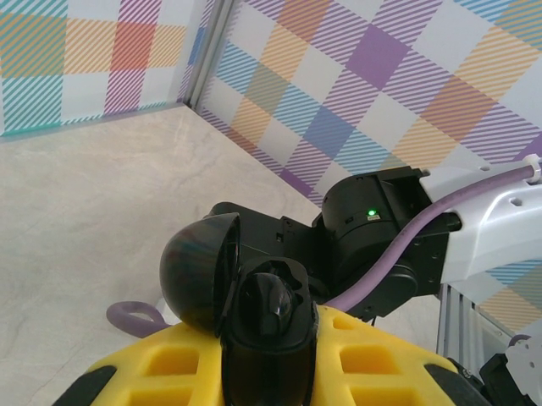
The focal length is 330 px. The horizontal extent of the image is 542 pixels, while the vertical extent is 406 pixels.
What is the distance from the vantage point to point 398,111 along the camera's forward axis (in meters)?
0.650

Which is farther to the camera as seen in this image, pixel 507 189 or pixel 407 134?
pixel 407 134

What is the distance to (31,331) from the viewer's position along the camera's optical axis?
32.3 cm

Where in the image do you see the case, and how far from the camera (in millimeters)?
(271, 314), 68 millimeters

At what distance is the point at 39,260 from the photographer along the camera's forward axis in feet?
1.234

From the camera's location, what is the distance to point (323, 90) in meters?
0.704

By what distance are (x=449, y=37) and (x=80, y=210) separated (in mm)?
652

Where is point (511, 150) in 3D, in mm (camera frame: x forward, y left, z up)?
(587, -437, 96)

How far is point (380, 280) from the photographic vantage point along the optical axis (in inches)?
6.82

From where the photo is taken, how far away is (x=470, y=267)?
201 mm

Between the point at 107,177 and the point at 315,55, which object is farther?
the point at 315,55

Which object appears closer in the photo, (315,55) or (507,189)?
(507,189)

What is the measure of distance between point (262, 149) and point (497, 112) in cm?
48.6

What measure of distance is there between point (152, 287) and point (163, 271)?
0.370 meters

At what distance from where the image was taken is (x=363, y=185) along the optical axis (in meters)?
0.220

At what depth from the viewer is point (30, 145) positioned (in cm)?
49.4

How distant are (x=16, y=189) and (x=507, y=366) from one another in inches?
25.48

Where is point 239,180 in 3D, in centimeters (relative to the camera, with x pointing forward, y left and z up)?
(66.6, 5.4, 4.7)
